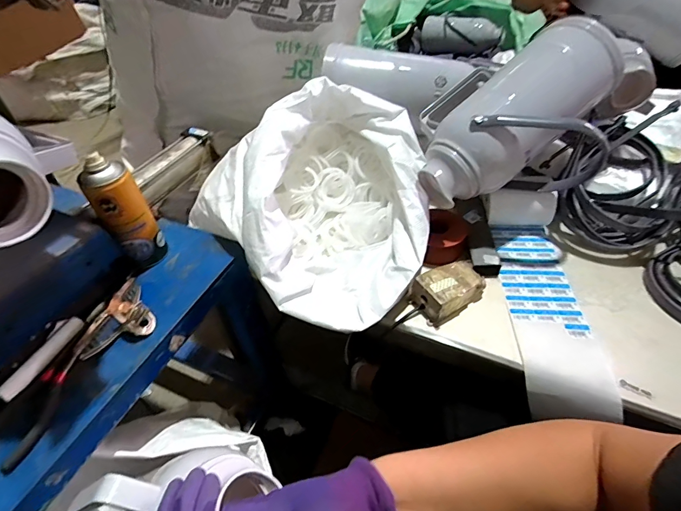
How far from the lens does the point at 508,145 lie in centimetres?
55.7

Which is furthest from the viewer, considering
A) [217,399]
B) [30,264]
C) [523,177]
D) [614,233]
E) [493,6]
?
[493,6]

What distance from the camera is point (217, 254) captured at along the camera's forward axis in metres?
0.631

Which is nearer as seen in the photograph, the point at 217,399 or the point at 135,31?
the point at 135,31

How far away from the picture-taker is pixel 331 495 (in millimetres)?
325

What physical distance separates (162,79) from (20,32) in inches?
13.47

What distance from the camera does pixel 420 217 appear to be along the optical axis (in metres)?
0.618

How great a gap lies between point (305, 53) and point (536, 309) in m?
0.714

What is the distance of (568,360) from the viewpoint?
53.1 centimetres

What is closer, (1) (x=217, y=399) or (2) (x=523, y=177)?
(2) (x=523, y=177)

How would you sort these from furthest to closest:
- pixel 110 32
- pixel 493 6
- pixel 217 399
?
pixel 493 6 > pixel 217 399 > pixel 110 32

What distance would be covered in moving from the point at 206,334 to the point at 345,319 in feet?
1.955

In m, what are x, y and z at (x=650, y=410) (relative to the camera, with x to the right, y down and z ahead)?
(0.392, 0.195, 0.488)

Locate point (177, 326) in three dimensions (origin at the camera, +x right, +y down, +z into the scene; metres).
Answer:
(-0.227, 0.098, 0.543)

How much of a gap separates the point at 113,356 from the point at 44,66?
2.483 m

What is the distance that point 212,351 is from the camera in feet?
3.403

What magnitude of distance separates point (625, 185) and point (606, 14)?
30.91 inches

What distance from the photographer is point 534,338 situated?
1.822 ft

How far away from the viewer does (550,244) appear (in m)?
0.684

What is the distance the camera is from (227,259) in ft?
2.064

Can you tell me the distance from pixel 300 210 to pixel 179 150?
247 millimetres

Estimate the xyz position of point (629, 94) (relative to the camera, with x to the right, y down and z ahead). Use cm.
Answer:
(52.4, -29.1, 68.4)
